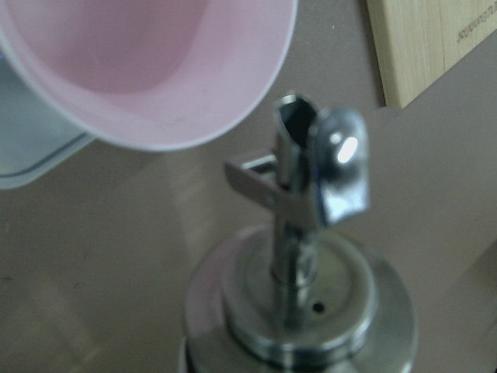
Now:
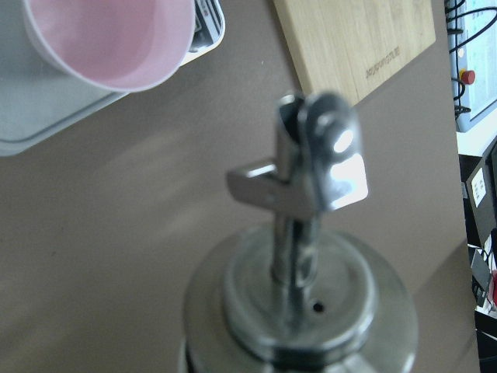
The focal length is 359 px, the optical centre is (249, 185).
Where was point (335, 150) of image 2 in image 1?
moved
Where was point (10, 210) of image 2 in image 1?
[16, 243]
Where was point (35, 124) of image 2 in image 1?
[37, 148]
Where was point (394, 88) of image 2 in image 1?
[481, 51]
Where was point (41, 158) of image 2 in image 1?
[51, 176]
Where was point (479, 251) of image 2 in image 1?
out of view
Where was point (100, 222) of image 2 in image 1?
[129, 244]
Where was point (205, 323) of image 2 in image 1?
moved
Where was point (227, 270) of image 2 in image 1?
moved
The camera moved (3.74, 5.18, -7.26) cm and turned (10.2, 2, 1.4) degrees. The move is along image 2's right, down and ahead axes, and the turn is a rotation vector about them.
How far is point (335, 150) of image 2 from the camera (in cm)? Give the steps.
Same point in image 1: it moved, so can't triangulate
Estimated depth ≈ 9.3 cm
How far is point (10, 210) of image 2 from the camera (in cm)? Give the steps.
Same point in image 1: (16, 243)
Lens distortion: small
With the camera's turn undone = (16, 243) rotated by (-10.2, -2, -1.4) degrees = (-12, 320)
Parallax in y = 320 - 210 = 110 px
Pixels from centre = 320 - 185 = 135 px
Depth = (focal length × move down - pixels from centre × move ahead) / parallax = (359 × 5.18 - 135 × (-7.26)) / 110 = (1859.62 - (-980.1)) / 110 = 2839.72 / 110 = 25.8 cm
